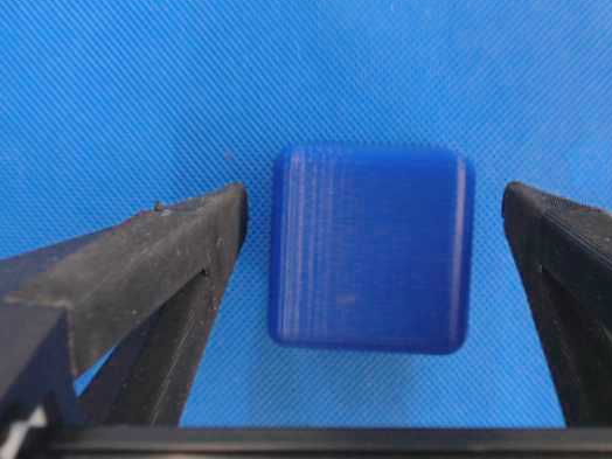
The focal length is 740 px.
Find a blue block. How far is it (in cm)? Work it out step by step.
Pixel: (371, 247)
Endpoints: (367, 350), (375, 147)
Size in pixels = √((375 − 367)² + (350 − 147)²) = 203 px
True size ≈ 4.1 cm
Depth = focal length × true size ÷ size in pixels = 740 × 4.1 ÷ 203 = 14.9 cm
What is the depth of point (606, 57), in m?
0.185
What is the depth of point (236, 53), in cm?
18.4
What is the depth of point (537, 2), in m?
0.184
